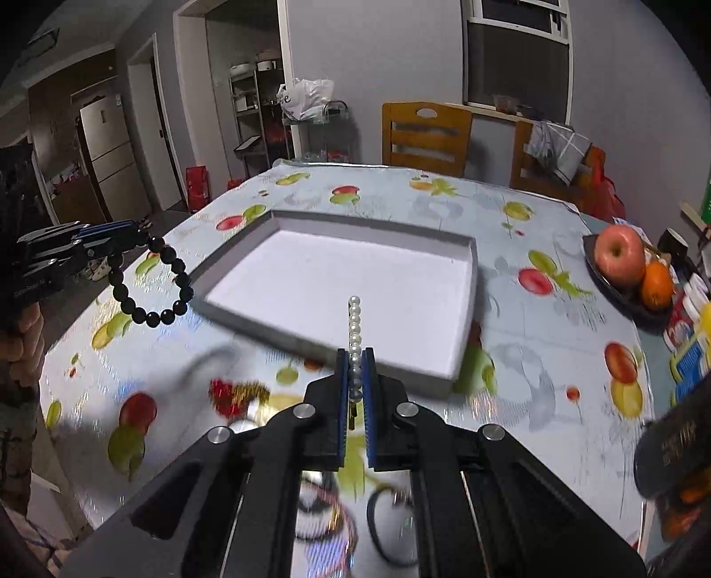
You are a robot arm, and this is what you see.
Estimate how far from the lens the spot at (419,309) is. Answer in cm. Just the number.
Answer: 26.8
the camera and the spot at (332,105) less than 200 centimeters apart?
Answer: Yes.
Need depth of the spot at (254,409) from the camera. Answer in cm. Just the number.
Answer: 19.8
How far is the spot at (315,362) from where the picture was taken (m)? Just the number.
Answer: 0.232
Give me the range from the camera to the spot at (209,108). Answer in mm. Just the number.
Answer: 1778
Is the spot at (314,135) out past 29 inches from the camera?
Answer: Yes.
